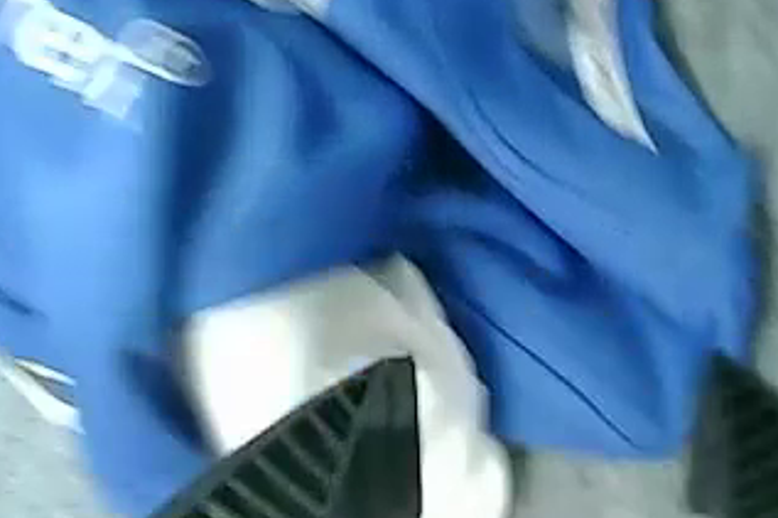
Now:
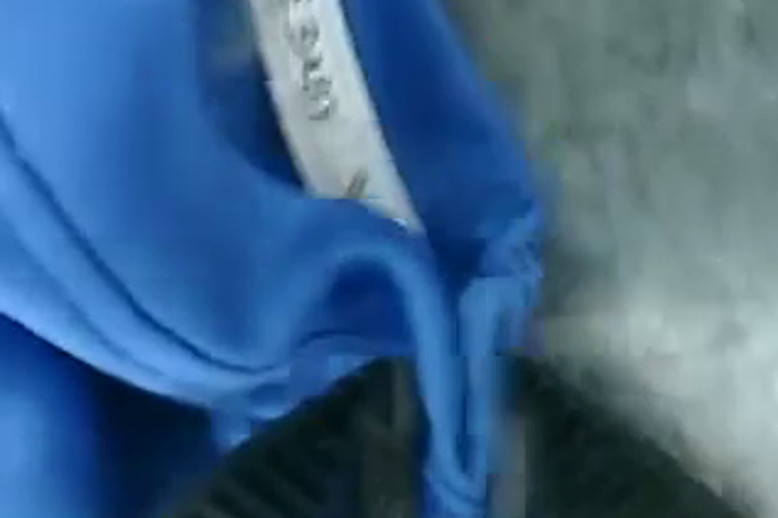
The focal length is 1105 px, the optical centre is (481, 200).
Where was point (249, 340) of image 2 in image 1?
[490, 87]
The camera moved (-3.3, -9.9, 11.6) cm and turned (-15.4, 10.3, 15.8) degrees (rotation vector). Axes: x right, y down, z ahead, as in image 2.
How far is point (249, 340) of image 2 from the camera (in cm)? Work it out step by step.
Same point in image 1: (490, 87)
Lens distortion: small
With the camera's turn undone = (490, 87) rotated by (15.4, -10.3, -15.8) degrees = (207, -200)
Disparity in y = -200 - 340 = -540 px
Pixels from centre = -200 - 200 = -400 px
Depth = (focal length * move down - pixels from centre * move ahead) / disparity = (1105 * (-9.9) - (-400) * 11.6) / (-540) = (-10939.5 - (-4640)) / (-540) = -6299.5 / (-540) = 11.7 cm
